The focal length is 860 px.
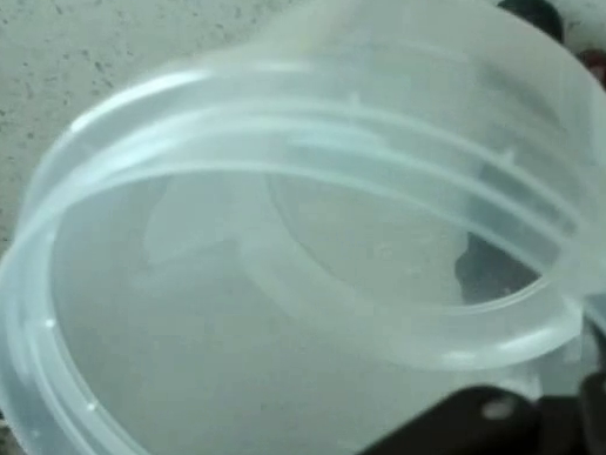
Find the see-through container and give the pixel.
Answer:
[337,281]

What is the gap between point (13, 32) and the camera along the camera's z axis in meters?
0.34

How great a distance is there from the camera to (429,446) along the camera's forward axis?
0.355 feet

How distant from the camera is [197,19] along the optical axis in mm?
325

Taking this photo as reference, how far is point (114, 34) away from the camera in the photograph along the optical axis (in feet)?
1.09

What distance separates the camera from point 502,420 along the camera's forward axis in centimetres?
11.2

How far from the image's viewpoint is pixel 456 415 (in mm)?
114

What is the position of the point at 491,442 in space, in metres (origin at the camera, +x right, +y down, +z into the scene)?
(0.024, 0.028, 0.108)

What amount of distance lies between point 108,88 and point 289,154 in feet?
0.75

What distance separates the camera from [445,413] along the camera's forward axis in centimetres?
11.5

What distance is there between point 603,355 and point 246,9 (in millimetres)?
220

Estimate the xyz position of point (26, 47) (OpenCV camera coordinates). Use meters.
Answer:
(-0.097, -0.064, 0.338)

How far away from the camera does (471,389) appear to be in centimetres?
12.0
